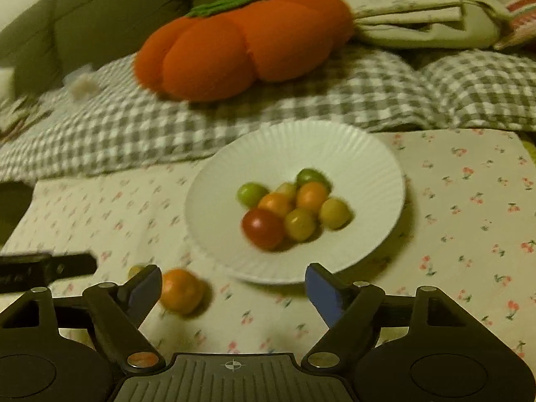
Tell me the distance from the camera to the red tomato @ (264,228). In meters, please. Round it. Use a full sentence. -> The depth at the red tomato @ (264,228) is 0.25 m.
Wider than 0.049 m? I mean the fruit @ (335,215). Answer yes or no. -> no
Ignore everything else; how wide is the red tomato @ (264,228)? In meters, please. Round it. Use a full sentence. -> The estimated width of the red tomato @ (264,228) is 0.04 m.
Estimate depth: the orange pumpkin cushion @ (273,39). In meters, please. Round it. Use a full sentence. -> Seen from the camera, the orange pumpkin cushion @ (273,39) lies at a depth of 0.34 m.
What is the depth value of the fruit @ (335,215)? In meters, please. Round it. Use a full sentence. -> The distance from the camera to the fruit @ (335,215) comes out to 0.25 m.
